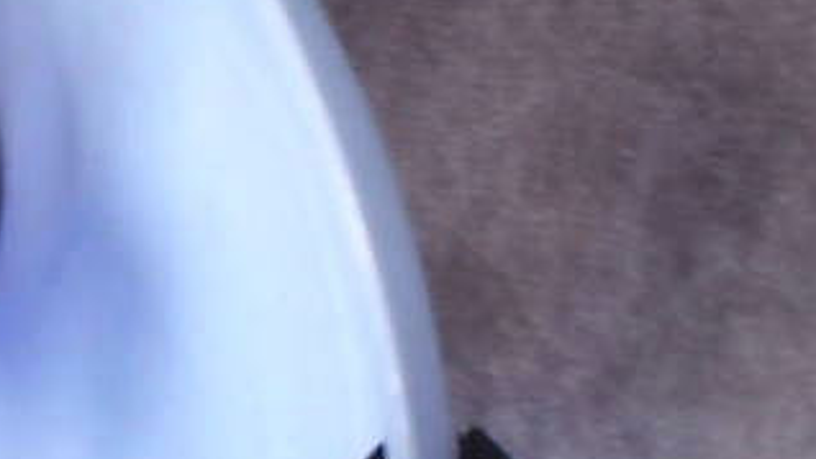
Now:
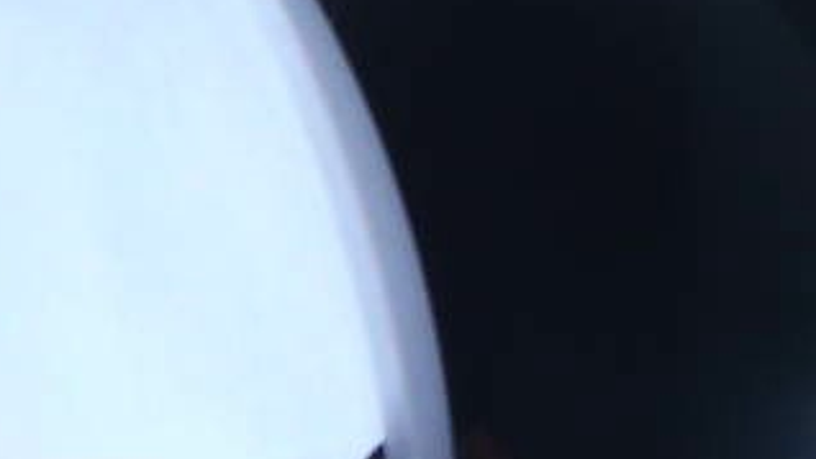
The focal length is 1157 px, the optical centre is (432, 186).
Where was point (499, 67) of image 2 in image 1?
out of view
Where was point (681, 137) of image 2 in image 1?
out of view
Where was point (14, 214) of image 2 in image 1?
out of view
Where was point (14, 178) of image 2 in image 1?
out of view
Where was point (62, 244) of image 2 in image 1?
out of view
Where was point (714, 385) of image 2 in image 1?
out of view
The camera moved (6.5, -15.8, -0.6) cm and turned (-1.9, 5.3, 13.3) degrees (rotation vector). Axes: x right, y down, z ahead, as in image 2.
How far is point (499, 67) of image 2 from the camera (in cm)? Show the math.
Match in image 1: out of view, so can't triangulate
Depth ≈ 17.8 cm
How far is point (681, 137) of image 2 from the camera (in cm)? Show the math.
Match in image 1: out of view, so can't triangulate
Depth ≈ 16.4 cm
